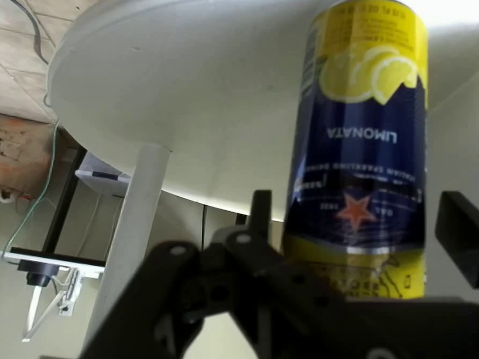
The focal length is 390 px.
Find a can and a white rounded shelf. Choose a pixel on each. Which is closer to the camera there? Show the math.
Can: pixel (359, 128), depth ≈ 14.9 cm
White rounded shelf: pixel (192, 91), depth ≈ 28.2 cm
Depths: 14.9 < 28.2
Answer: can
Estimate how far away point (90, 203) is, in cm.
257.7
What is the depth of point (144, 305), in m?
0.091
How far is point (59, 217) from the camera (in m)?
2.153
